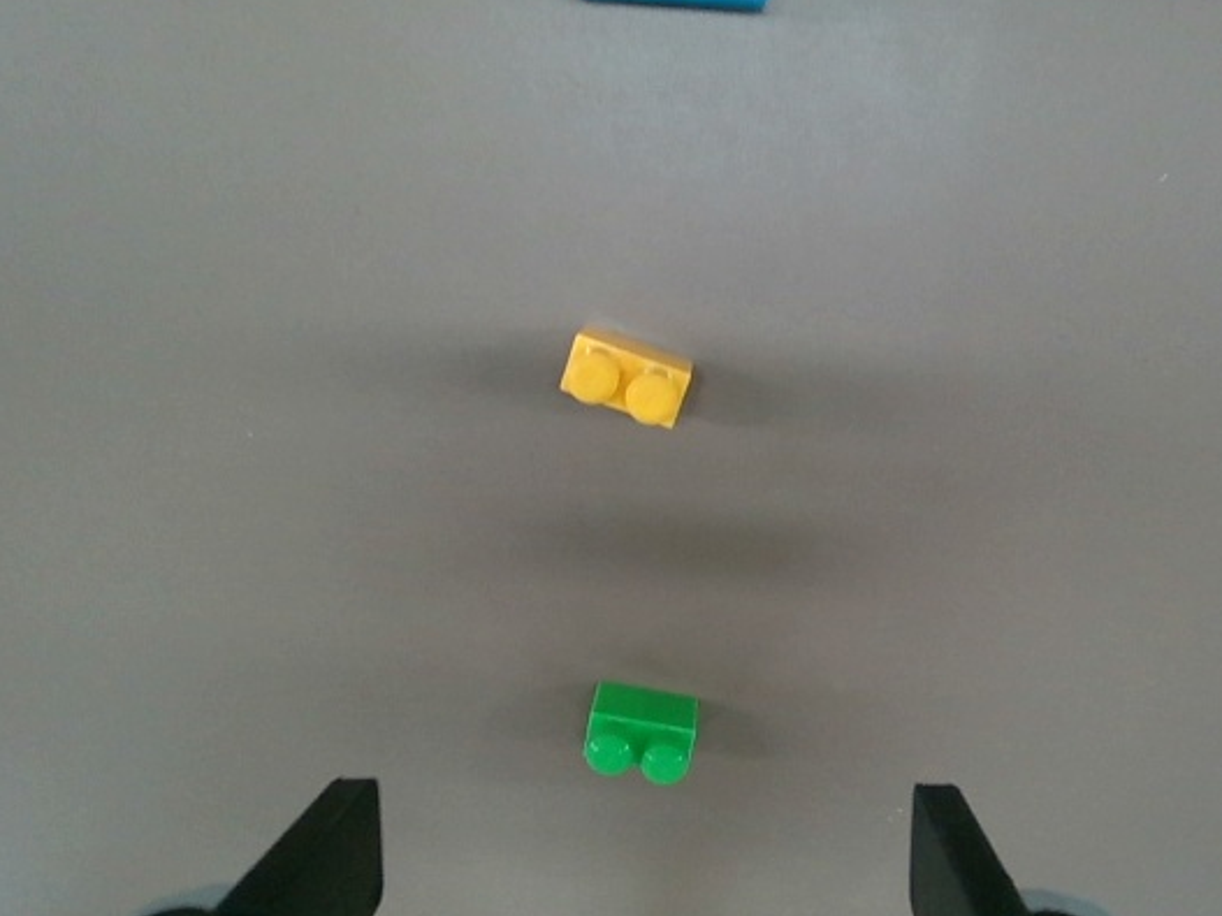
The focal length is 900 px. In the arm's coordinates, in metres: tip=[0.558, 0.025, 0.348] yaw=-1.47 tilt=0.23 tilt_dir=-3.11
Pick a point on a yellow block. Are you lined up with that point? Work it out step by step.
Yellow block: at (615, 372)
Where the gripper would land: (698, 377)
Offset right in the image ~ -0.041 m
Offset up in the image ~ 0.013 m
Image right, in the arm's axes = (cos(yaw), sin(yaw)) = (cos(-1.47), sin(-1.47)) = (0.101, -0.995)
Image up, in the arm's axes = (-sin(yaw), cos(yaw)) = (0.995, 0.101)
Move = offset right * image right + offset up * image up = -0.041 * (0.101, -0.995) + 0.013 * (0.995, 0.101) = (0.009, 0.042) m
Target = tip + move = (0.558, 0.025) + (0.009, 0.042) = (0.567, 0.067) m
Length of the move = sqrt(0.009**2 + 0.042**2) = 0.043 m
Lined up (within 0.02 m)? 0.043 >= 0.02, so no
